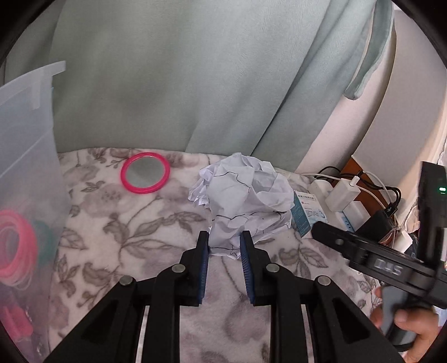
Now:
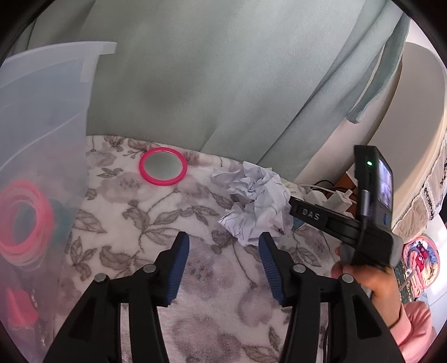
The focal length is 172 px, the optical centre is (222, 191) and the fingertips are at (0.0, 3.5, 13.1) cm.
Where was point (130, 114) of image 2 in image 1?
[108, 124]
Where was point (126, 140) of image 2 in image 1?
[108, 150]
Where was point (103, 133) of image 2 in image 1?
[86, 146]
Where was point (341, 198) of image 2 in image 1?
[347, 186]
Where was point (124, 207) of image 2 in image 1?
[104, 221]
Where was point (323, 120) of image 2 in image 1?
[317, 100]
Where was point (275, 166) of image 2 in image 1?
[270, 156]
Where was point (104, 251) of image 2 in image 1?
[86, 268]
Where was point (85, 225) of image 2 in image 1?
[69, 243]
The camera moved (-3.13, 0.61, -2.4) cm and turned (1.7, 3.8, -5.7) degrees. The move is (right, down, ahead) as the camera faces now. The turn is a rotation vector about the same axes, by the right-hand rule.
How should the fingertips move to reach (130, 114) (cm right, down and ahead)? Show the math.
In image 1: (108, 124)
Lens distortion: too large to triangulate
Depth by eye ≈ 21.2 cm
Right of the camera ≈ -13.6 cm
Down from the camera ≈ -11.5 cm
Offset = (right, down, depth) − fingertips = (-13.6, -11.5, 21.2) − (0.0, 3.5, 13.1) = (-13.6, -15.0, 8.1) cm
Is that point where the fingertips would close? no
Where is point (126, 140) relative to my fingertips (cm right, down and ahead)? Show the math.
In image 1: (108, 150)
Lens distortion: too large to triangulate
Depth by eye ≈ 23.1 cm
Right of the camera ≈ -15.1 cm
Down from the camera ≈ -8.0 cm
Offset = (right, down, depth) − fingertips = (-15.1, -8.0, 23.1) − (0.0, 3.5, 13.1) = (-15.1, -11.5, 10.0) cm
Is that point where the fingertips would close? no
